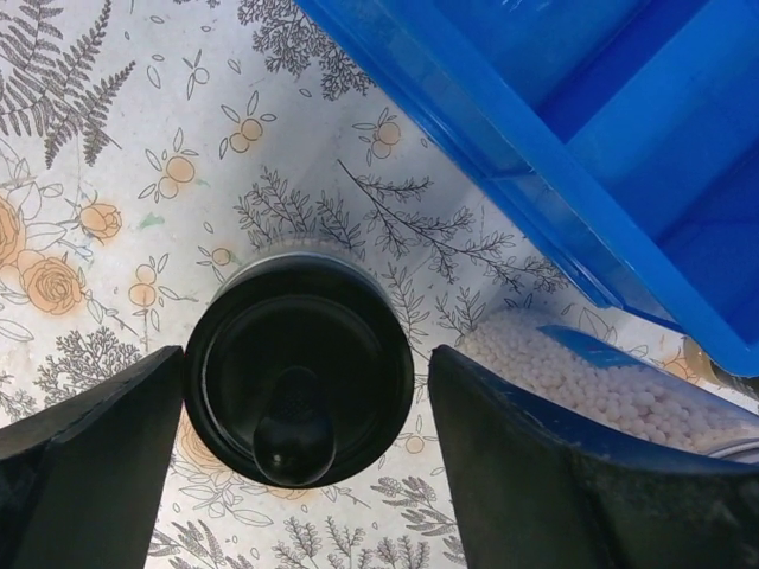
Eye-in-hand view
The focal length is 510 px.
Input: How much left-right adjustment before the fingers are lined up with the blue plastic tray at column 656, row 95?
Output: 6.0 in to the right
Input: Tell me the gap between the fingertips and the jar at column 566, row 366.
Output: 3.5 in
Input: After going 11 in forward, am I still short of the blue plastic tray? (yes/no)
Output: No
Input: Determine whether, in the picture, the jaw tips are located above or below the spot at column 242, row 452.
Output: Above
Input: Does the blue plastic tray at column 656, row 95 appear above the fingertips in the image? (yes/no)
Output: Yes
